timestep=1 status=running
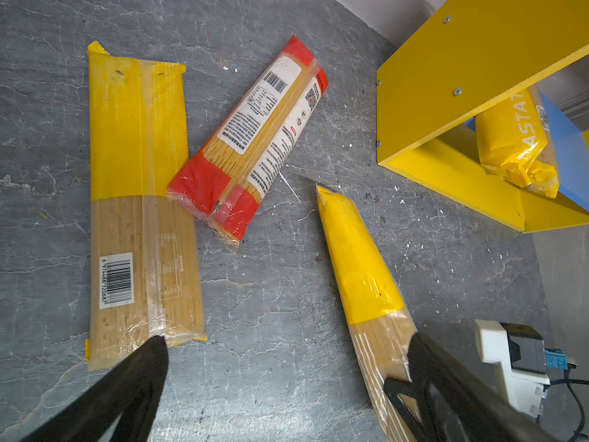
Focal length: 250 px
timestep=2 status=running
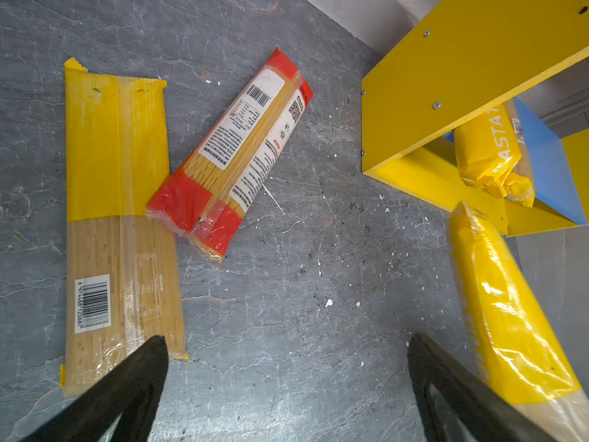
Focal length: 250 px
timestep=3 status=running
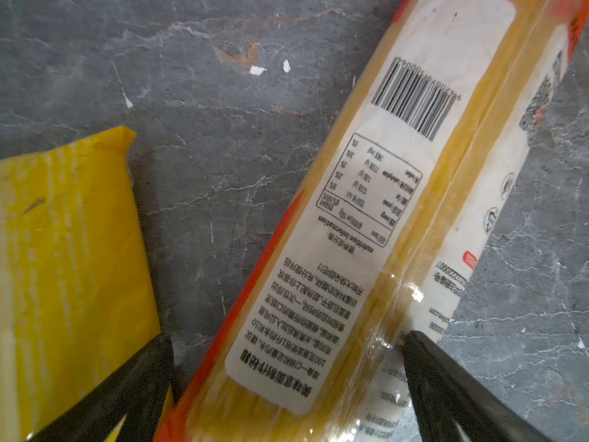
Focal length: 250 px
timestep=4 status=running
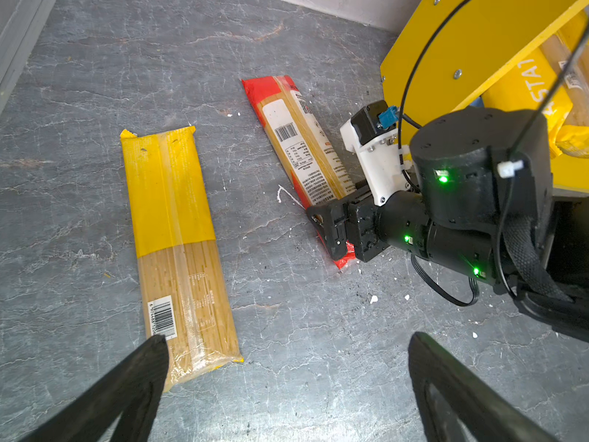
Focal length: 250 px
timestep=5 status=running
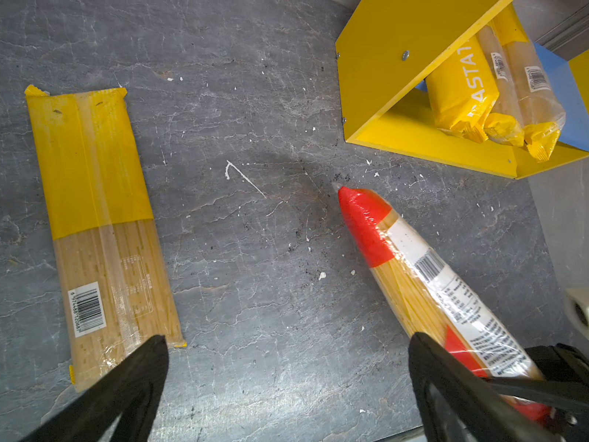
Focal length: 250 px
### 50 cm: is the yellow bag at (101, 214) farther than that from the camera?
no

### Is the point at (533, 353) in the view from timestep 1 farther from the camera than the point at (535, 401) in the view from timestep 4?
no

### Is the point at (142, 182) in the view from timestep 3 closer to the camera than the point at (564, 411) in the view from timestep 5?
yes

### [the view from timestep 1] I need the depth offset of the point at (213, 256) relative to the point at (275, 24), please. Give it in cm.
-11.3 cm

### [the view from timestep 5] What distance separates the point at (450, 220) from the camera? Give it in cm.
48.3 cm

